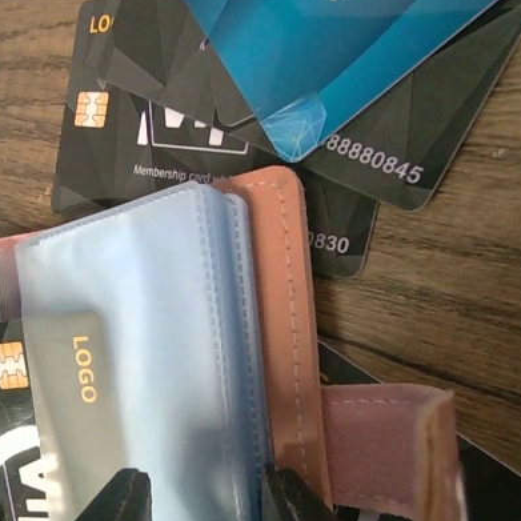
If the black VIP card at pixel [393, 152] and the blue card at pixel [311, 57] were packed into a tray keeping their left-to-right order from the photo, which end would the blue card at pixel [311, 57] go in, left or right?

Left.

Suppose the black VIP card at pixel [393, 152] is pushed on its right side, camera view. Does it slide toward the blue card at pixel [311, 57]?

Yes.

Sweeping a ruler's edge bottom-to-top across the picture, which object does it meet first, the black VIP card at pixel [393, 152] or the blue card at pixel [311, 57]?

The black VIP card.

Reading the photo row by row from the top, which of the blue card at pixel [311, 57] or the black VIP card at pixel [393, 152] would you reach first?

The blue card.

